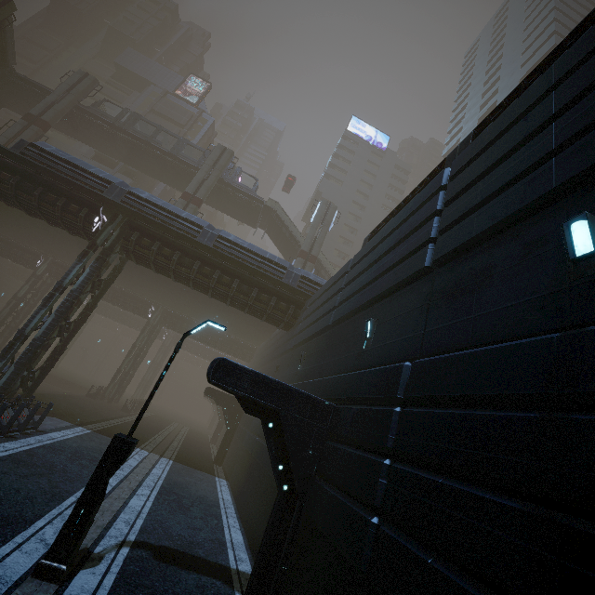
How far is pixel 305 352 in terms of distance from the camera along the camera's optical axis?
48.7 ft

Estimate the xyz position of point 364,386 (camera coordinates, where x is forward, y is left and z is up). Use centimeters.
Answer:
(729, -165, -217)

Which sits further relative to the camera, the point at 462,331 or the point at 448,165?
the point at 448,165

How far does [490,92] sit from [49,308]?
5590cm

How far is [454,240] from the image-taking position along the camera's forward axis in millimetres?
6461

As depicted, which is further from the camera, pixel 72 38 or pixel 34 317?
pixel 72 38

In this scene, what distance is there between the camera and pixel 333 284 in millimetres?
15242

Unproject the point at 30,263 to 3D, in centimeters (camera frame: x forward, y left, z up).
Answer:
(3409, 3063, 389)

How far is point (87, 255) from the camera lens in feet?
57.4

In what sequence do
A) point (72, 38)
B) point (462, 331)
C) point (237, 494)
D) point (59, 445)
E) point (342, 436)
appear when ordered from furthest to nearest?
point (72, 38) > point (237, 494) > point (59, 445) > point (342, 436) > point (462, 331)

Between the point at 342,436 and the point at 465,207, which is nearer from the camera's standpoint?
the point at 465,207

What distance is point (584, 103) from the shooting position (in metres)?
4.71

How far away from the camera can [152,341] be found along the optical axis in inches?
1486

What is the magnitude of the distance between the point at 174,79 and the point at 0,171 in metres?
53.1

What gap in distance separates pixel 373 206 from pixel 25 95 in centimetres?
5261

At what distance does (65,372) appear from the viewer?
49562mm

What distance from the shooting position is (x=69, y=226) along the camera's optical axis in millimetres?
18453

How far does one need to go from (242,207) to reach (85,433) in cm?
2872

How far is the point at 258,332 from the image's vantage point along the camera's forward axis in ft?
104

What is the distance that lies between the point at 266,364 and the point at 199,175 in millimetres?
22296

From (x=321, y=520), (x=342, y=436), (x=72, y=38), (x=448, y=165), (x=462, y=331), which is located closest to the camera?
(x=462, y=331)

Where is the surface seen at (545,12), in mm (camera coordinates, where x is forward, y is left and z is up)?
(37094, -30892, 35529)

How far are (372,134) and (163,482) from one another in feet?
237
